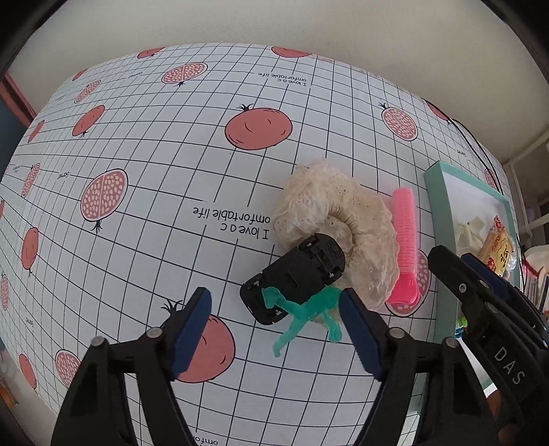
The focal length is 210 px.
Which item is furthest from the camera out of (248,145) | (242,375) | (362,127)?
(362,127)

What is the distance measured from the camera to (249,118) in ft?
0.661

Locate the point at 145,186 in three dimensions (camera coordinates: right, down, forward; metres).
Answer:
(-0.123, -0.048, 0.173)

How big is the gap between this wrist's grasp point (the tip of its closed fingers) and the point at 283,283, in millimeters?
8

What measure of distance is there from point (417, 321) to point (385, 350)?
0.472ft

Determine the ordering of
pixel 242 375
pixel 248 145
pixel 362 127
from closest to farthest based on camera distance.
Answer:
pixel 242 375 < pixel 248 145 < pixel 362 127

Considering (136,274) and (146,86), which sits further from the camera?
(146,86)

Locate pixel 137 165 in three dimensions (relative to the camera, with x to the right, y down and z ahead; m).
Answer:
(-0.143, -0.074, 0.179)

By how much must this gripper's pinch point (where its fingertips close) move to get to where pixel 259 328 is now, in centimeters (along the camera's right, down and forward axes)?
(-1.0, 3.6, 2.0)

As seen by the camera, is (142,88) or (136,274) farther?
(142,88)

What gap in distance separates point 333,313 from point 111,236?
0.203 metres

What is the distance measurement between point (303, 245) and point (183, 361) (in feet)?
0.327

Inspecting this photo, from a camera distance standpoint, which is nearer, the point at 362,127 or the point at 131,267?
the point at 131,267

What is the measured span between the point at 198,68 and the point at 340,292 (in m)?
0.343

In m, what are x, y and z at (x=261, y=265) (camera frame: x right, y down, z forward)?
(-0.009, 0.023, 0.163)

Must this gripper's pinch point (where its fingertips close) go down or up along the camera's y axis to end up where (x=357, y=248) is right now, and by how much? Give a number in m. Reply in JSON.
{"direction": "up", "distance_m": 0.026}

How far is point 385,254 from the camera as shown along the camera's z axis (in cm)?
13.7

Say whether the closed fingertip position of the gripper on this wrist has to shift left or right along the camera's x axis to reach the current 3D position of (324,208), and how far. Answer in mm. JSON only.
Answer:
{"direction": "right", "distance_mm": 35}

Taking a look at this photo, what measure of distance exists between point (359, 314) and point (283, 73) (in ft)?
0.984

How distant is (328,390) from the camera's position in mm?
139

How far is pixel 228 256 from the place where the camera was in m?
0.163

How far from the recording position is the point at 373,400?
13.6cm

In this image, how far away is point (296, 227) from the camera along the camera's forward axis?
0.452 feet

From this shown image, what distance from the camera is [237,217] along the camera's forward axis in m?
0.172

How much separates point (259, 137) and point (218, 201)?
8.0 cm

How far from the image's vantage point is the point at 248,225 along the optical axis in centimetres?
17.0

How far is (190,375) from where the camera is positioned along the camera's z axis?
0.134 m
